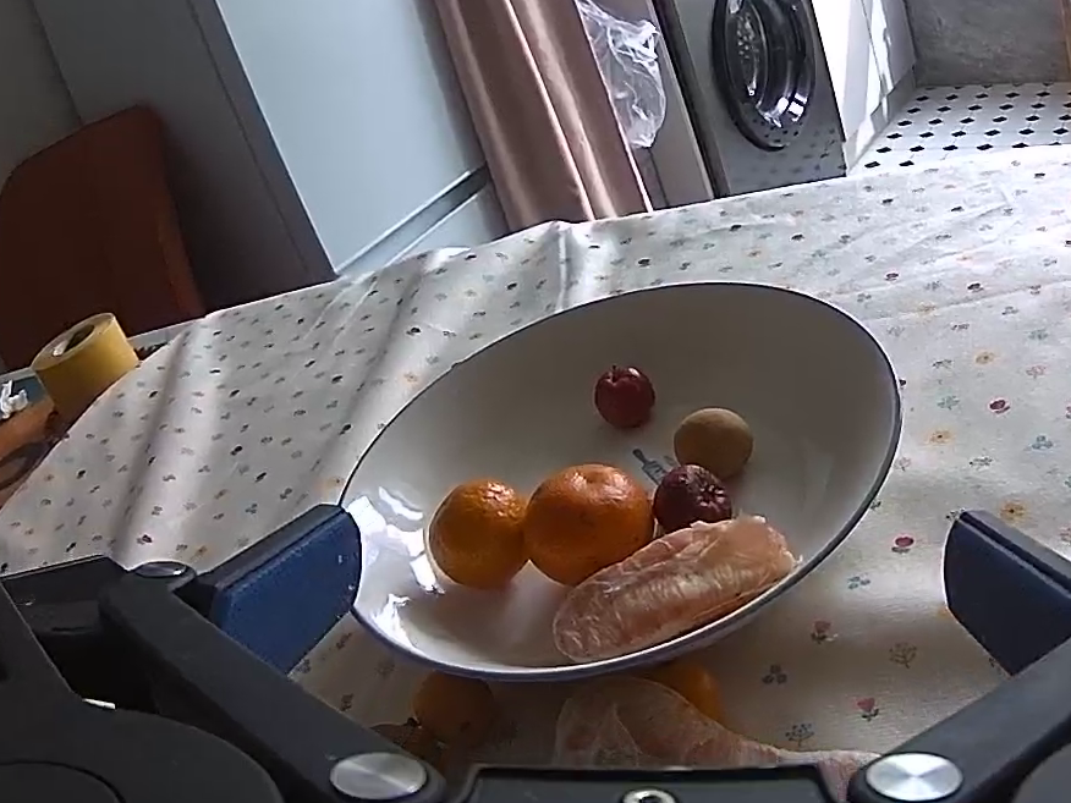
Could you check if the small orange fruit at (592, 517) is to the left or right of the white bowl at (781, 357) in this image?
left

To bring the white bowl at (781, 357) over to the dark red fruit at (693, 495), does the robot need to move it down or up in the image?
down

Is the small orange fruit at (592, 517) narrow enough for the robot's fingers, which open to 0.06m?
yes

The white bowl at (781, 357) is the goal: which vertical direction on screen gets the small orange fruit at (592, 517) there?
up

